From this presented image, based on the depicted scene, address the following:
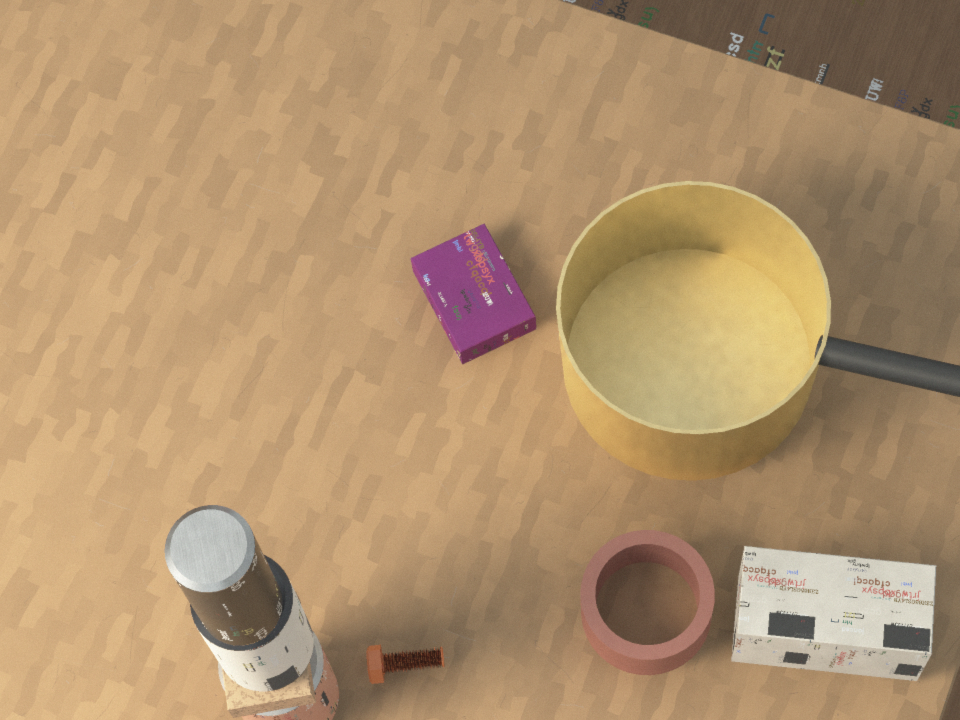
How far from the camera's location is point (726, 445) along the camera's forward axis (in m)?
1.679

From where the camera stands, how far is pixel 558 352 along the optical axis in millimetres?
1796

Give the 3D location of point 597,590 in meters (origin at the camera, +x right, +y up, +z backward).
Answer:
(0.087, -0.171, -1.708)

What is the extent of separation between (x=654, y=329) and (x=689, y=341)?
1.14 inches

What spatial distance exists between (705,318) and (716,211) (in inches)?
3.64

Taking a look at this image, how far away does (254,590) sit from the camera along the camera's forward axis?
4.503ft

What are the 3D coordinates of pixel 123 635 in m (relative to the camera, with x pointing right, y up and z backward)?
(-0.268, -0.207, -1.731)

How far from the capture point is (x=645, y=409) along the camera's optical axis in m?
1.771

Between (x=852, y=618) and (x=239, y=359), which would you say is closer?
(x=852, y=618)

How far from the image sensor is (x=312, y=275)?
183.0 cm

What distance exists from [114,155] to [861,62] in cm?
126.9

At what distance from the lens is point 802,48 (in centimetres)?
287.5

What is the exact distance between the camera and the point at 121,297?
1.831 meters

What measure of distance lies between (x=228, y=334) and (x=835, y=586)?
1.700ft

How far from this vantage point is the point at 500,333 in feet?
5.824

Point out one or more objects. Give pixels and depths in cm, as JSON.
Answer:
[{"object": "can", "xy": [224, 574], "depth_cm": 133.4}, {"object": "pot", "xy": [703, 331], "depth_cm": 179.2}]

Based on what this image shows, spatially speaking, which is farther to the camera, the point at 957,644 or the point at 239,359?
the point at 239,359
